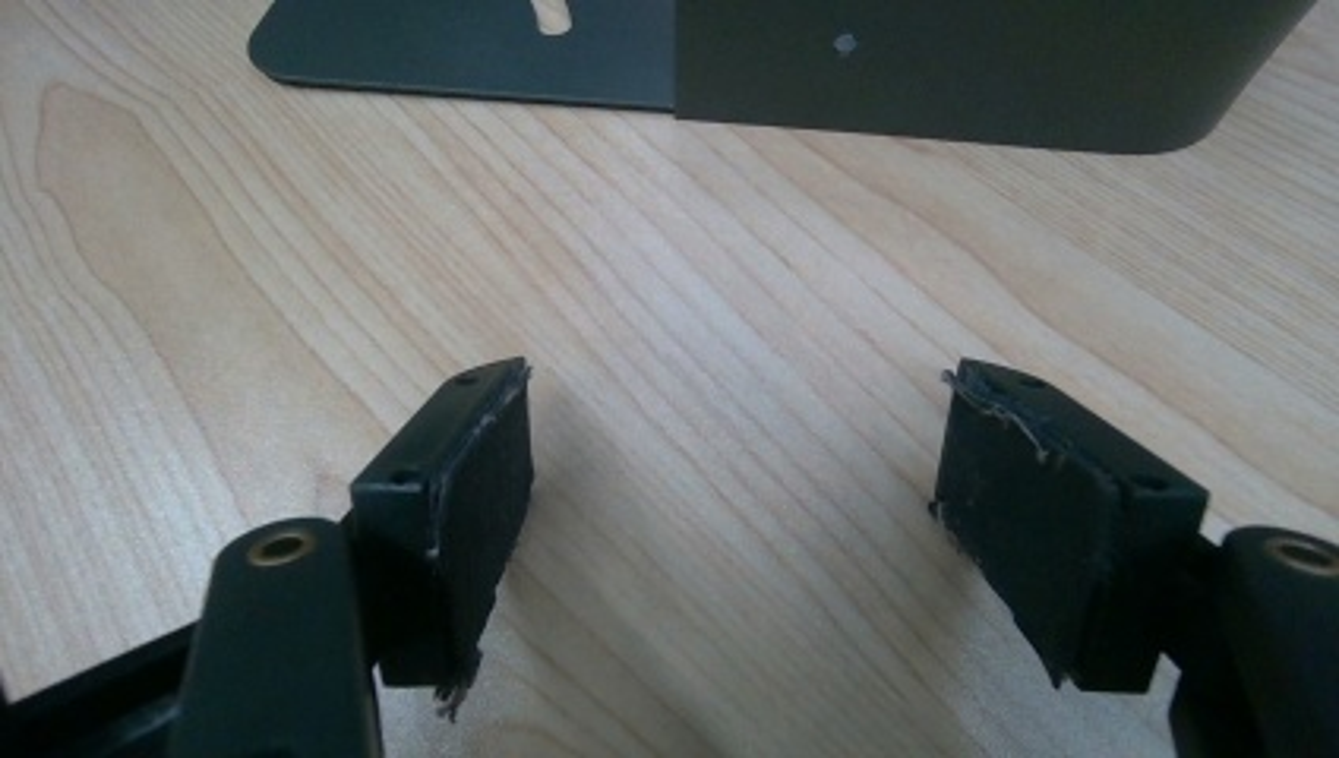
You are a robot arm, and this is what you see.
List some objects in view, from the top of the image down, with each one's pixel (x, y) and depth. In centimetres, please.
black metal bookend: [1138, 77]; 12.7 cm
black metal bookend: [285, 642]; 5.8 cm

